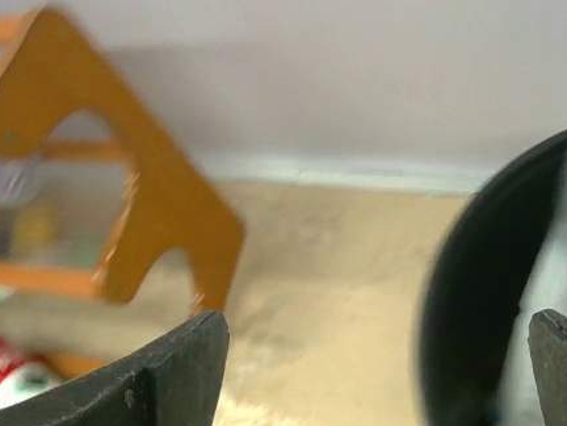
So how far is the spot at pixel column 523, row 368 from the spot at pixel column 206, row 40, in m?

around 0.385 m

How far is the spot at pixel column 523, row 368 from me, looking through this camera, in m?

around 0.251 m

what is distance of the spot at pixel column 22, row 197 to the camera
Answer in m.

around 0.530 m

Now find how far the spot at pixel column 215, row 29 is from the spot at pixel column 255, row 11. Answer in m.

around 0.047 m

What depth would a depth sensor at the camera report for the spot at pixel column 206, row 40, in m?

around 0.514 m

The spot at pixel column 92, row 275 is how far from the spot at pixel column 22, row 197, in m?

around 0.129 m

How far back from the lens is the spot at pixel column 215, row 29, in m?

around 0.499 m

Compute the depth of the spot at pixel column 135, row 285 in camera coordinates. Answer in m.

around 0.471 m

